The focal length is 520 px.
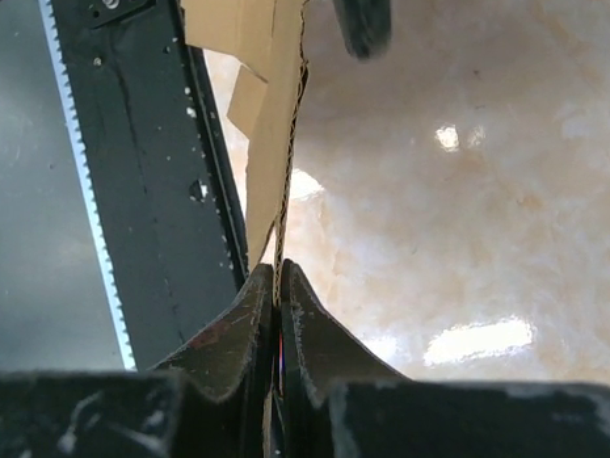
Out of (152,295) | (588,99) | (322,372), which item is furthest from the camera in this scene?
(152,295)

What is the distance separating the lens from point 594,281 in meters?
0.341

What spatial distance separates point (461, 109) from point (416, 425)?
35.1cm

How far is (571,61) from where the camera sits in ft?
1.087

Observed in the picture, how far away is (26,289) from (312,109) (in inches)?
12.81

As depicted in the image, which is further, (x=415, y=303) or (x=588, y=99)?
(x=415, y=303)

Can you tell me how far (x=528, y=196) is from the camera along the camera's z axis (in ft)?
1.142

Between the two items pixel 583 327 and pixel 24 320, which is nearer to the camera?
pixel 583 327

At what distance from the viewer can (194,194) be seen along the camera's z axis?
424 millimetres

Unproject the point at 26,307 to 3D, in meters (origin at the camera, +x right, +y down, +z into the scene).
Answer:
(-0.267, 0.076, 0.488)

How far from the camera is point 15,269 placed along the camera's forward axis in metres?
0.488

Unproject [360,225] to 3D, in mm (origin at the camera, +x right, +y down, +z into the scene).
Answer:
(41, -3, 386)

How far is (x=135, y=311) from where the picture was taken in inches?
17.68

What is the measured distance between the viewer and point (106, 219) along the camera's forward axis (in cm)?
45.0

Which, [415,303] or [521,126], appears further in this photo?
[415,303]

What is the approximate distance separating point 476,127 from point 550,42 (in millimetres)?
71

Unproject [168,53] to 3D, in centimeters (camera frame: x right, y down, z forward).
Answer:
(-11.4, -14.7, 42.0)

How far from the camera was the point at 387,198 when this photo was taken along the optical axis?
378 millimetres

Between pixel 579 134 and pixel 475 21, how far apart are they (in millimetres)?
102

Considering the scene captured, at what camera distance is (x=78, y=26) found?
44.0 cm

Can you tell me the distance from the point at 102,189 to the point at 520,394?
0.458 m

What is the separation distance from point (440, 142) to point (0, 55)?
413mm

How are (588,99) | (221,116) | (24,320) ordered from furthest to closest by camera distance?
1. (24,320)
2. (221,116)
3. (588,99)
